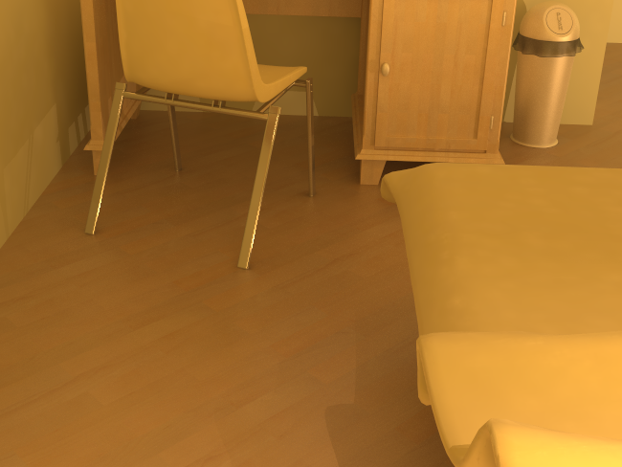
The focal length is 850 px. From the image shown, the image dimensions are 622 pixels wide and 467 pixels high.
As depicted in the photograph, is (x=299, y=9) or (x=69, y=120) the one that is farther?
(x=299, y=9)

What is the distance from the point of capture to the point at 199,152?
121 inches

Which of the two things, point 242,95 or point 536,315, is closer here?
point 536,315

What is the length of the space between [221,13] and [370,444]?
114cm

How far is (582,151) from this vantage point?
3185mm

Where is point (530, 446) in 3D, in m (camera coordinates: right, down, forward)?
(0.24, 0.24, 0.96)

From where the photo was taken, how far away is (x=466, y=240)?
159 centimetres

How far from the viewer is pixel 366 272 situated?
7.65 feet

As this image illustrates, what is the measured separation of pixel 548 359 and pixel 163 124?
7.85 ft

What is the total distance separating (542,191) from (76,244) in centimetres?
133

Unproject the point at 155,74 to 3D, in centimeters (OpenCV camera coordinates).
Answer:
(-43, -44, 234)

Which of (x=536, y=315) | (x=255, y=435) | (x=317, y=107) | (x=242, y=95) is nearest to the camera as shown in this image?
(x=536, y=315)

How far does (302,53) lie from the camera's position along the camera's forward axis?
335 cm

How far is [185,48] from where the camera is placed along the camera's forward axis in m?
2.25

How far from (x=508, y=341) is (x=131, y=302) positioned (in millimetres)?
1198

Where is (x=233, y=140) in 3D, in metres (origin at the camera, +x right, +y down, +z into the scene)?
(-0.29, -0.35, 3.19)

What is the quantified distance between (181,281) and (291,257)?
12.7 inches

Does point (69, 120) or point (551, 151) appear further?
point (551, 151)

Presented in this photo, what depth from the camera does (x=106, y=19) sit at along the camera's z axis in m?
2.78

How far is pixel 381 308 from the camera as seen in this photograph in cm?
217

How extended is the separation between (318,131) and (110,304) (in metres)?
1.39

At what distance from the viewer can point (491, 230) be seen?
1632mm

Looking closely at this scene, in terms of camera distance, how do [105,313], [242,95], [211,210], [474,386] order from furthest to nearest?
[211,210] > [242,95] > [105,313] > [474,386]
